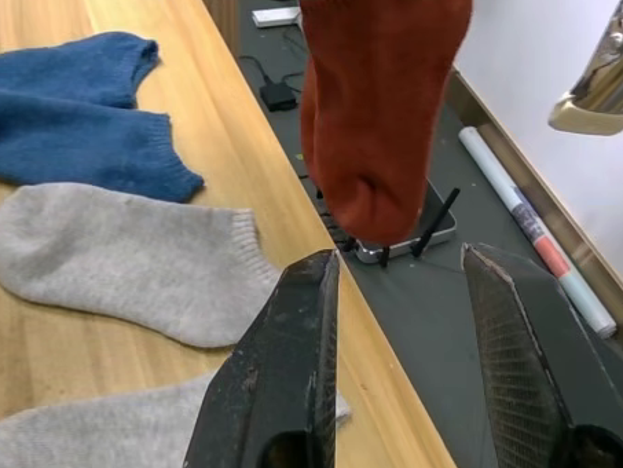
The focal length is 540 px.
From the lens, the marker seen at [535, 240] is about 116.1 centimetres away.
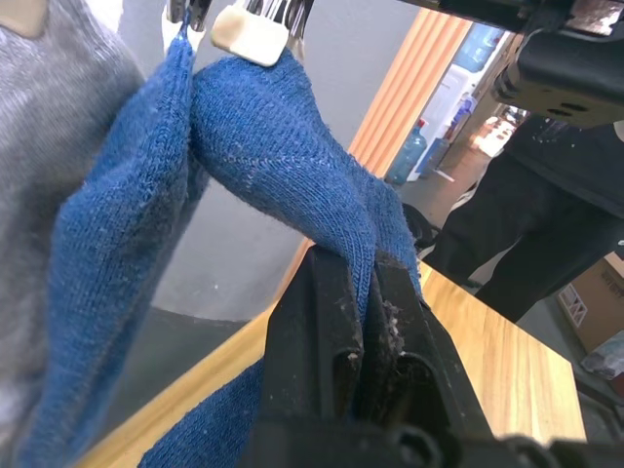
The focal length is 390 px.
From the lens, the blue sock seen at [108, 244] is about 8.7 centimetres away.
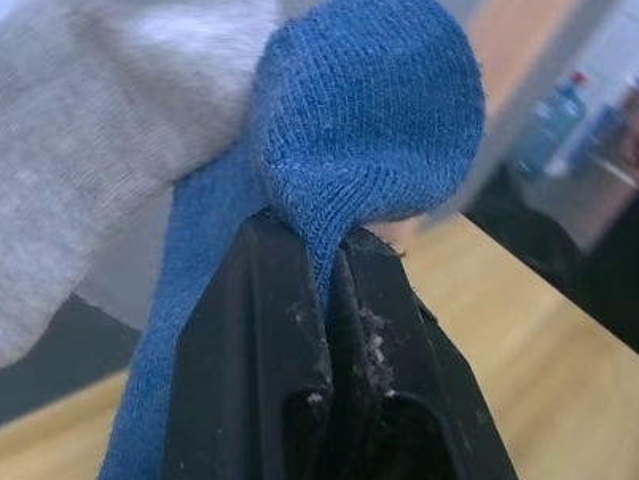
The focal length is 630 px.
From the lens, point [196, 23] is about 10.7 centimetres away.
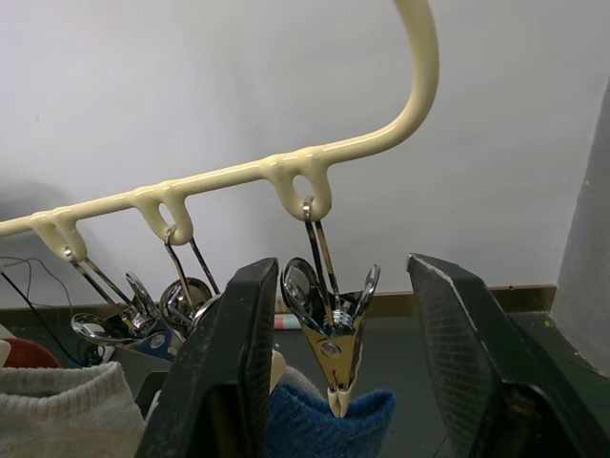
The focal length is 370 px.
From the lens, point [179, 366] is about 6.4 centimetres away.
